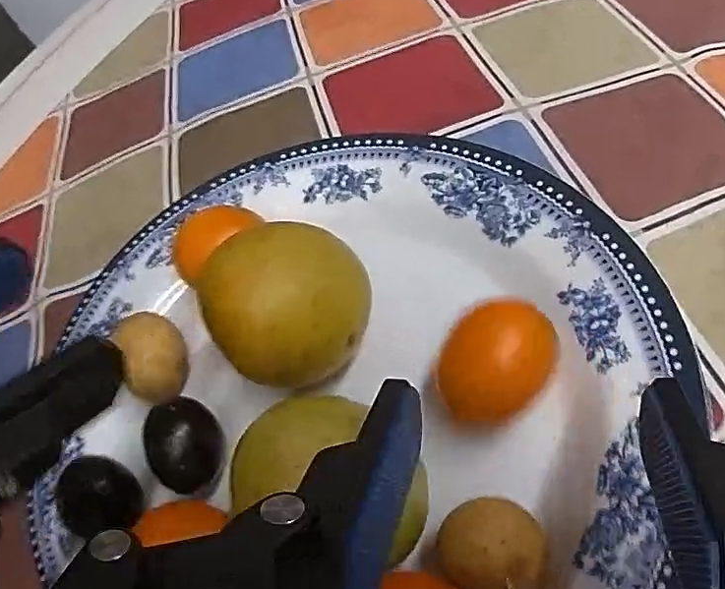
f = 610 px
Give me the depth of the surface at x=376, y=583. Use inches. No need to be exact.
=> 3in
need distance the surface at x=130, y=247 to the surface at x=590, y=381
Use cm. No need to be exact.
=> 18cm
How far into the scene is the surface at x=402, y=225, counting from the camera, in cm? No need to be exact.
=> 21cm
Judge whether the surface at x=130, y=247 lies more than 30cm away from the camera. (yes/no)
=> no
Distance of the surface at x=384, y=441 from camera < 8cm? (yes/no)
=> no
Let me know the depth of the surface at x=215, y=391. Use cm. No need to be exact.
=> 20cm
